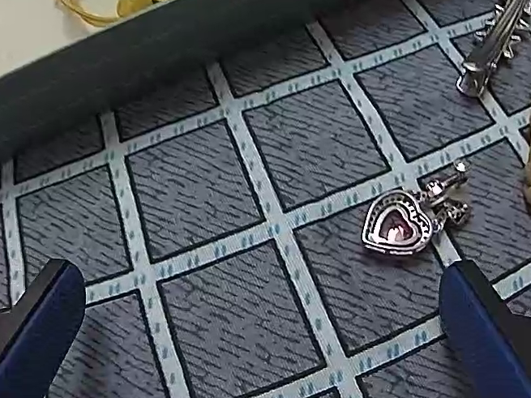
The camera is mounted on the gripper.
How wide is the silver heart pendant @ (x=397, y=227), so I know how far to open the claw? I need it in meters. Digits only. 0.019
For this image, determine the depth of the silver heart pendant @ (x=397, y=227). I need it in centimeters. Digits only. 12.7
